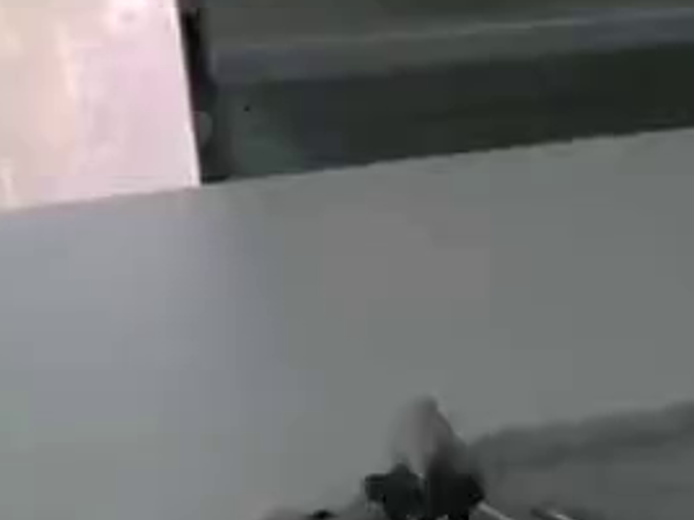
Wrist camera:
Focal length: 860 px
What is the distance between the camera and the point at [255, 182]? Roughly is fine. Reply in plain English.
The z-distance from the camera to the point at [255, 182] is 0.44 meters.
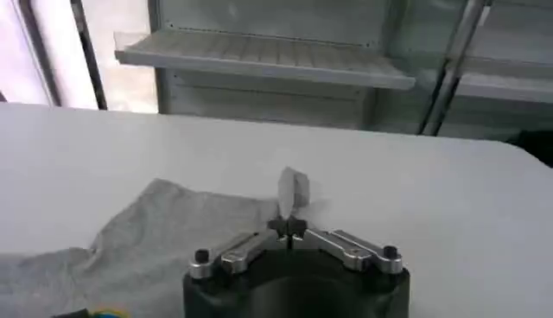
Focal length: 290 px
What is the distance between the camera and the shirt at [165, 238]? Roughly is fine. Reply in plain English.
The z-distance from the camera to the shirt at [165, 238] is 0.21 meters.
